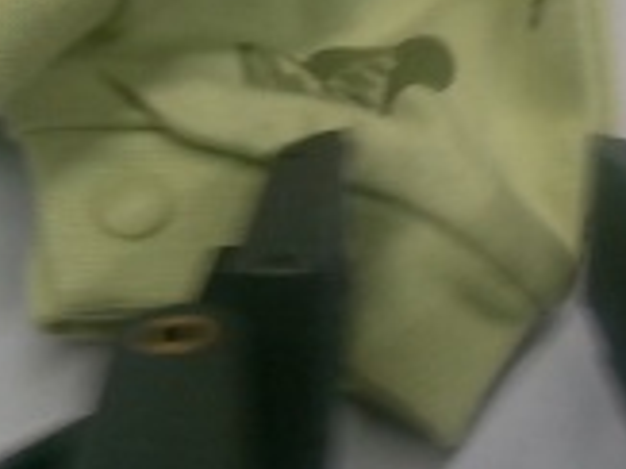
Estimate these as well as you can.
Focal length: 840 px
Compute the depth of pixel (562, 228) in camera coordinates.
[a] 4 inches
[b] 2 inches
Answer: a
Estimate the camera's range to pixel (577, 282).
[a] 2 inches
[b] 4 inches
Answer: b
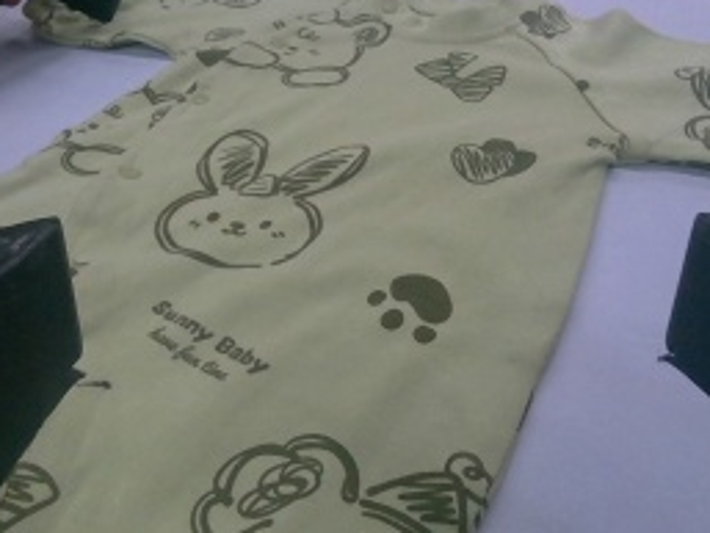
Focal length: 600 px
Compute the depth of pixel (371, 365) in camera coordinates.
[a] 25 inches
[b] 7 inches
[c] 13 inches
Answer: b
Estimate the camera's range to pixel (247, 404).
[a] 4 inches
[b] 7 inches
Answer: b
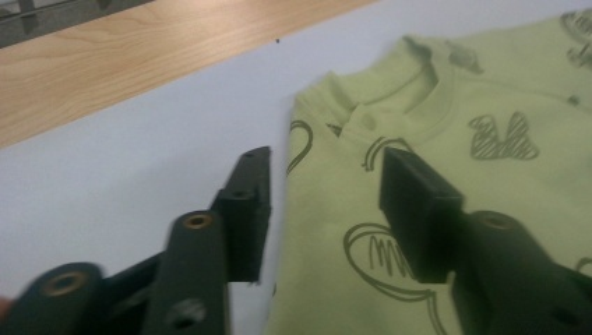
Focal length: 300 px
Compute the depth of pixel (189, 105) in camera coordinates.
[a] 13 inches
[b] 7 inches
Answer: b
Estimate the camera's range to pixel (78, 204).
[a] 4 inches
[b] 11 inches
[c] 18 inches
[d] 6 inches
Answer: d
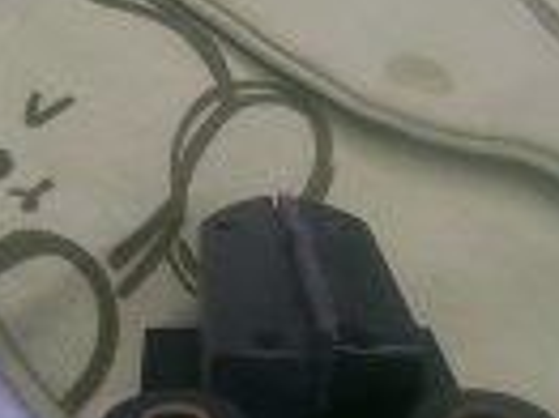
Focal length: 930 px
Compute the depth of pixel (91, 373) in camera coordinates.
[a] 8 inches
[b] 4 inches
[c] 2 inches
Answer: b
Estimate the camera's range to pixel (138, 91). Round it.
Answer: 5 inches
